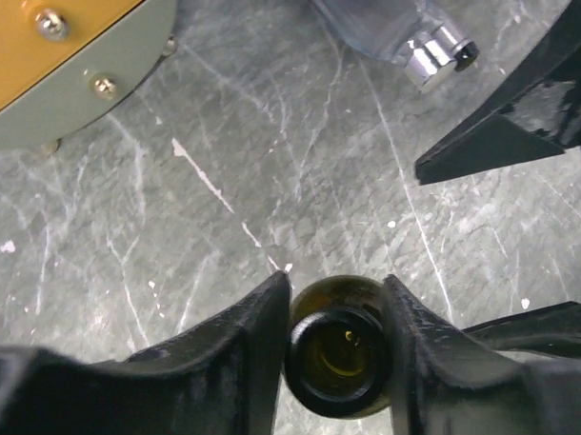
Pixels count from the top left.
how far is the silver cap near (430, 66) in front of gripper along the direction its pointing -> Approximately 0.194 meters.
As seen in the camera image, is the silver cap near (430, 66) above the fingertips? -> Yes.
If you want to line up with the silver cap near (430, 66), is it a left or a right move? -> Looks like right.
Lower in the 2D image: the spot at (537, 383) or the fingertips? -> In the 2D image, the spot at (537, 383) appears lower than the fingertips.
